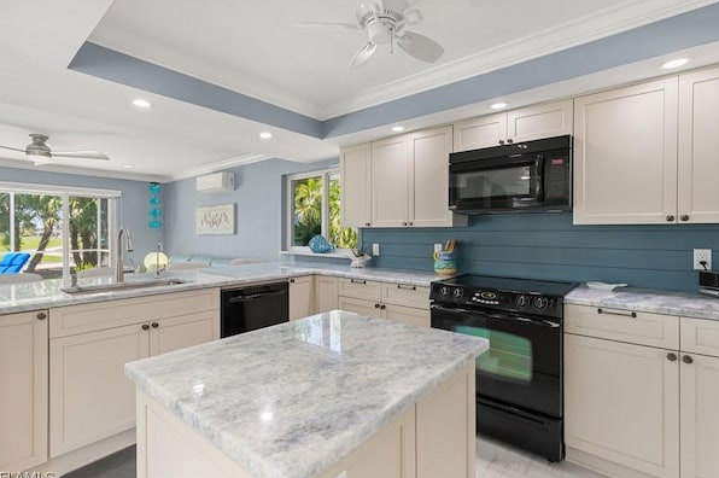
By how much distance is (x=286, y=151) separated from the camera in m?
3.84

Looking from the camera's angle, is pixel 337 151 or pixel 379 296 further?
pixel 337 151

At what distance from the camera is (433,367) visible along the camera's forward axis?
3.42 feet

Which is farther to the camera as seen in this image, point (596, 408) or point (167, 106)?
point (167, 106)

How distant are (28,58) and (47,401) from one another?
72.5 inches

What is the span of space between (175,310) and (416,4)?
7.71 feet

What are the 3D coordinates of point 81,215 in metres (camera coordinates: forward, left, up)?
(6.19, 4.87, 0.42)

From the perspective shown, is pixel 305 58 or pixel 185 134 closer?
pixel 305 58

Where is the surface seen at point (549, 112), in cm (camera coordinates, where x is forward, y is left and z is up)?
(239, -127, 85)

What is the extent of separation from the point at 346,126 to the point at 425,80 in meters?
0.84

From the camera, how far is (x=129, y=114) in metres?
2.68

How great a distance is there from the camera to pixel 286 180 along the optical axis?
4.78 meters

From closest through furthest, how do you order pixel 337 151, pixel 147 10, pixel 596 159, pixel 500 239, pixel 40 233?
pixel 147 10 → pixel 596 159 → pixel 500 239 → pixel 337 151 → pixel 40 233

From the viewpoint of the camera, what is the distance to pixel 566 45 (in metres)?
2.10

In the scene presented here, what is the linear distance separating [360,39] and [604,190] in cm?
180

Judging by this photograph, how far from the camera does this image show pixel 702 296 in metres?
2.05

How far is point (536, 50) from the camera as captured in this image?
2204 millimetres

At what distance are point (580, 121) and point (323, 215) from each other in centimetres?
284

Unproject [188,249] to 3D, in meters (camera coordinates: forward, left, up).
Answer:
(6.55, 3.15, -0.18)

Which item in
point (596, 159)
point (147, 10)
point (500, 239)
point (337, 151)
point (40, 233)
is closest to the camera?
point (147, 10)

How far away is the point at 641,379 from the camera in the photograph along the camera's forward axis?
1.89 metres

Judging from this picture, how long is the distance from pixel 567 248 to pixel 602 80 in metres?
1.14

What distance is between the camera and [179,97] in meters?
2.44
